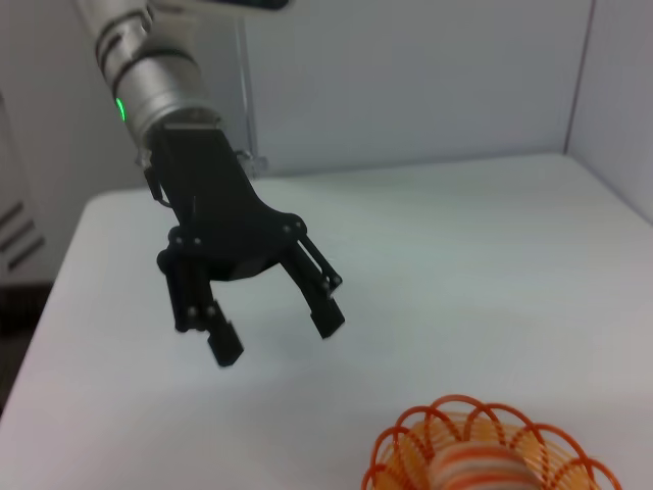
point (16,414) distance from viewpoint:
43.0 cm
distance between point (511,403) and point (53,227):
90.1 cm
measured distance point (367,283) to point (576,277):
18.2 cm
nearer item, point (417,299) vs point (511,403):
Point (511,403)
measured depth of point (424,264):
56.7 cm
